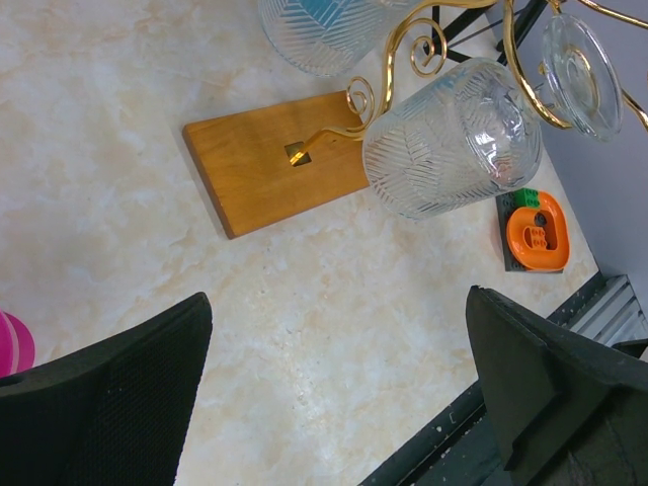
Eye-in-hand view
- farther from camera (point (405, 86) vs point (619, 436)): point (405, 86)
- point (429, 201) z-depth: 0.231 m
- point (318, 300) compared to point (601, 361), nearer: point (601, 361)
- Euclidean point (619, 436)–point (580, 130): 0.140 m
- depth to point (371, 57): 0.601 m
